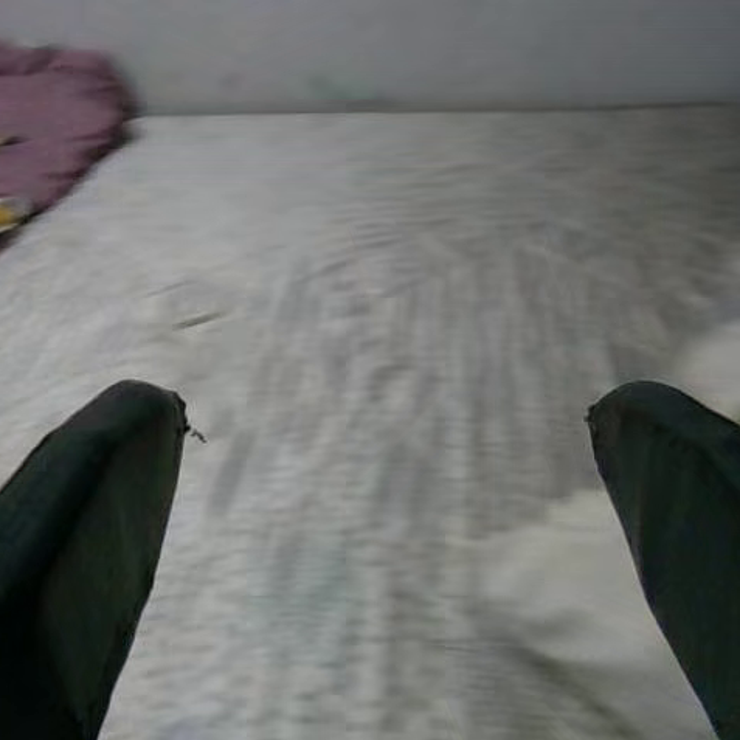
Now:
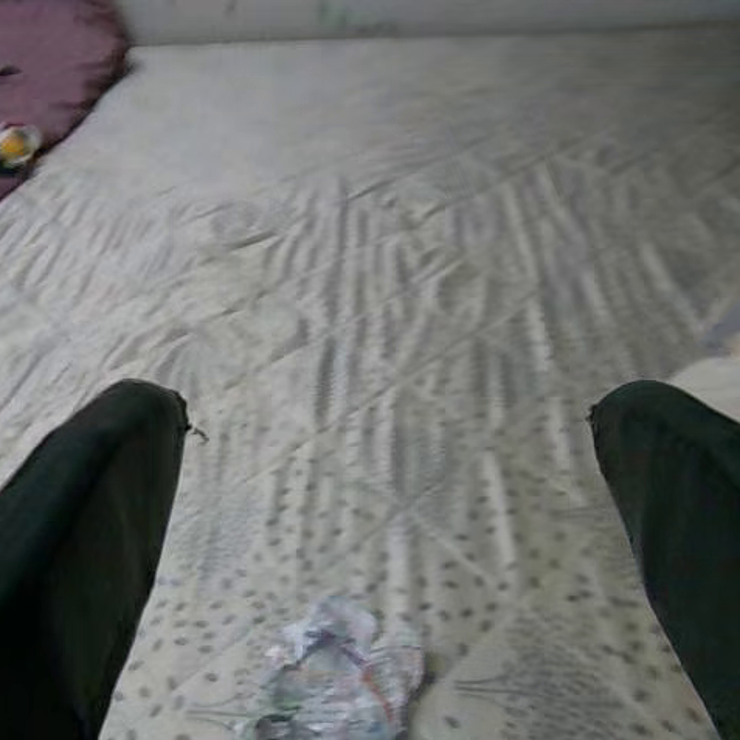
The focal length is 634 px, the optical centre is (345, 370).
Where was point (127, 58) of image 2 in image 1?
[125, 129]
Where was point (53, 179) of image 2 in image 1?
[30, 248]
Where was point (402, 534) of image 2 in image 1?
[272, 655]
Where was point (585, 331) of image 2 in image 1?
[511, 434]
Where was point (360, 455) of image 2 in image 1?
[251, 561]
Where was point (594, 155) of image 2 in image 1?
[560, 241]
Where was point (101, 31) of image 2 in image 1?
[100, 104]
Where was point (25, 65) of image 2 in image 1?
[29, 135]
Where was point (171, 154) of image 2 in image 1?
[146, 226]
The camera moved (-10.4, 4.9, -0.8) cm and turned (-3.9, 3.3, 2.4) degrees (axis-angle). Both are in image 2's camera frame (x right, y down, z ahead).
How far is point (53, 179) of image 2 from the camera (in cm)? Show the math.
Same point in image 1: (30, 248)
Lens distortion: small
With the camera's turn undone = (30, 248) rotated by (3.9, -3.3, -2.4) degrees = (-28, 213)
Disparity in x = -28 - 53 = -81 px
Pixels from centre = -28 - 345 = -373 px
Depth = (focal length * move right - pixels from centre * move ahead) / disparity = (634 * (-10.4) - (-373) * (-0.8)) / (-81) = (-6593.6 - 298.4) / (-81) = -6892 / (-81) = 85.1 cm
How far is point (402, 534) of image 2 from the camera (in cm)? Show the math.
Same point in image 1: (272, 655)
Lens distortion: small
With the camera's turn undone = (272, 655) rotated by (3.9, -3.3, -2.4) degrees = (248, 610)
Disparity in x = 248 - 402 = -154 px
Pixels from centre = 248 - 345 = -97 px
Depth = (focal length * move right - pixels from centre * move ahead) / disparity = (634 * (-10.4) - (-97) * (-0.8)) / (-154) = (-6593.6 - 77.6) / (-154) = -6671.2 / (-154) = 43.3 cm
